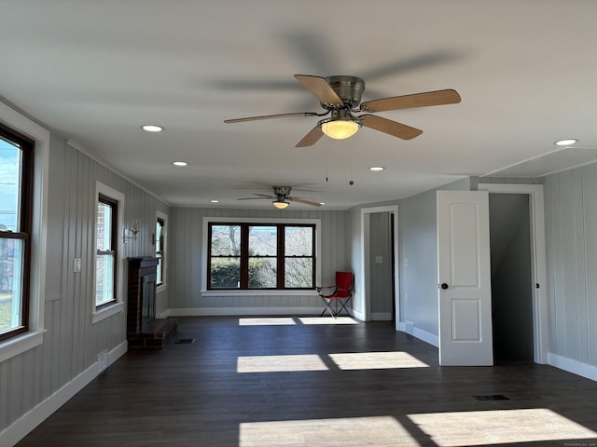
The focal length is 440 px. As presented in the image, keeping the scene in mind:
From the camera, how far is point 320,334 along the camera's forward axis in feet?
23.3

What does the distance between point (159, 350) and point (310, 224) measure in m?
4.75

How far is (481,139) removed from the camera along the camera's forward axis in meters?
3.84

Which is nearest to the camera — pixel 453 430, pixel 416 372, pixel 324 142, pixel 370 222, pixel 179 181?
pixel 453 430

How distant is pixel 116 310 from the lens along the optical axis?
5.36 m

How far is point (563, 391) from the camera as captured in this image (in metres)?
4.26

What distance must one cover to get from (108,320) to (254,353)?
185cm

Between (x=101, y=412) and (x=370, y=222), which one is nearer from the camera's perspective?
(x=101, y=412)

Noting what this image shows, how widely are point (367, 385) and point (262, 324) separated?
387cm

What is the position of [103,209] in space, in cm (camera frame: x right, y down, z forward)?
(-229, -16, 517)

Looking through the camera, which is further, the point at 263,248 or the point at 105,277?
the point at 263,248

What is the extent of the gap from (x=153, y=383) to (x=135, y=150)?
2.34 m

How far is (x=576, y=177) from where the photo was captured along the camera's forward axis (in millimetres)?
4965

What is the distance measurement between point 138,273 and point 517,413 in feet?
15.3

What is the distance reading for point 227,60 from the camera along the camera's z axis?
2.29m

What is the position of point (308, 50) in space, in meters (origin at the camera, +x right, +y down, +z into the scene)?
(0.05, -0.85, 2.18)

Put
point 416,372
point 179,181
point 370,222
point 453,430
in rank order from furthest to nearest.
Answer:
point 370,222
point 179,181
point 416,372
point 453,430

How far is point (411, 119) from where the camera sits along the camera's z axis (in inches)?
130

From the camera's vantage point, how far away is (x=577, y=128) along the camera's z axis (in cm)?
348

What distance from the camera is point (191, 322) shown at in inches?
326

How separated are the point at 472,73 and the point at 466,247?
329 centimetres

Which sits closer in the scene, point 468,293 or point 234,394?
point 234,394

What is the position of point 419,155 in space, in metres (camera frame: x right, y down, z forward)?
(1.23, -0.69, 4.50)
